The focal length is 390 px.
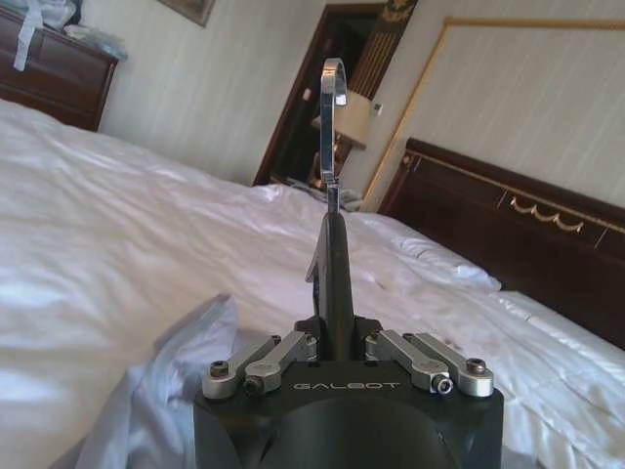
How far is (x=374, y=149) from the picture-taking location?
2.853 m

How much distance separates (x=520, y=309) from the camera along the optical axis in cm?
147.1

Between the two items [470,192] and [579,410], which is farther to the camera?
[470,192]

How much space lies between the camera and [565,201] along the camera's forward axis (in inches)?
70.75

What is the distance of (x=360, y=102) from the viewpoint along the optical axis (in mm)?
2661

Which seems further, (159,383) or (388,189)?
(388,189)

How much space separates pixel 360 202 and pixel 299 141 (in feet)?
5.144

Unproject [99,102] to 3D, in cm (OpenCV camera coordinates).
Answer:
(-147.7, -94.4, 261.7)

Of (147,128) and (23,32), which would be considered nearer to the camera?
(23,32)

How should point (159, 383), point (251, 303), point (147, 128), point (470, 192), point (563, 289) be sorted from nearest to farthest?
point (159, 383)
point (251, 303)
point (563, 289)
point (470, 192)
point (147, 128)

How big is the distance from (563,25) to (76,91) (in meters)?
2.929

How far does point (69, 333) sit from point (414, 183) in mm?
2284

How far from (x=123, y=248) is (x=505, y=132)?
211.3cm

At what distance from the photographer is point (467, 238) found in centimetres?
214.7

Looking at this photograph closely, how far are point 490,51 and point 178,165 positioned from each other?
1.954m

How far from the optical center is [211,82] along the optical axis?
3.442 m

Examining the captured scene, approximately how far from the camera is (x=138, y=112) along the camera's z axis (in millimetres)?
3232

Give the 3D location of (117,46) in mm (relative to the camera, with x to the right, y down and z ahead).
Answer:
(-1345, -1321, 2604)

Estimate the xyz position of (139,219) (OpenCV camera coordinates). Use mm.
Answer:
(-386, -45, 843)

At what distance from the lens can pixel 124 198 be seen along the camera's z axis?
37.24 inches

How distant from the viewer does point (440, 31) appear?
8.484ft

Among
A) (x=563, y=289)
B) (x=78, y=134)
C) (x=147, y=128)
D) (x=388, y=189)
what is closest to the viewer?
(x=78, y=134)

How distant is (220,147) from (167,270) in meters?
3.294
